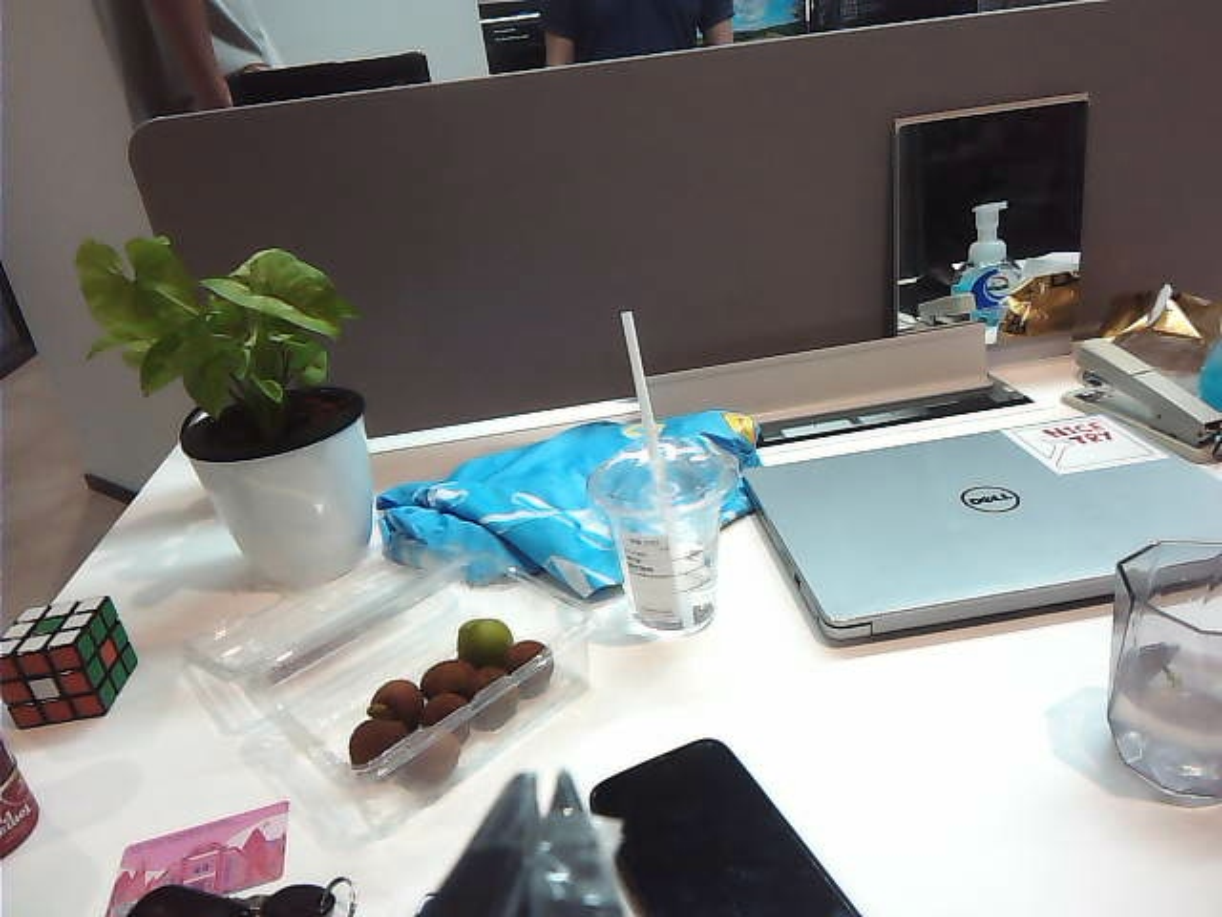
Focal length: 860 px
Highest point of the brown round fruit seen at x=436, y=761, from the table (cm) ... 4.0
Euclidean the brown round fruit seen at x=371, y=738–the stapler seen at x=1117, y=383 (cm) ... 69.1
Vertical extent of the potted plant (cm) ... 26.0
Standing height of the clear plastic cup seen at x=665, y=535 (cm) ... 11.3
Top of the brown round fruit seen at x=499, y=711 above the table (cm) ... 4.8
